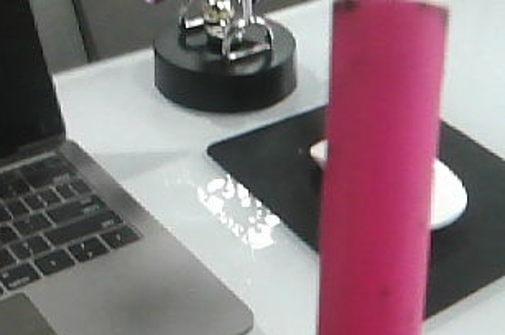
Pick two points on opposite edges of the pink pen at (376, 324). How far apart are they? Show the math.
True size ≈ 1.3 cm
Edges: (319, 321), (420, 327)
Apparent size = √((420 − 319)² + (327 − 321)²) = 101 px
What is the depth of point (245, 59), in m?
0.571
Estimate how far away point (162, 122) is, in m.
0.557
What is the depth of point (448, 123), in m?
0.579
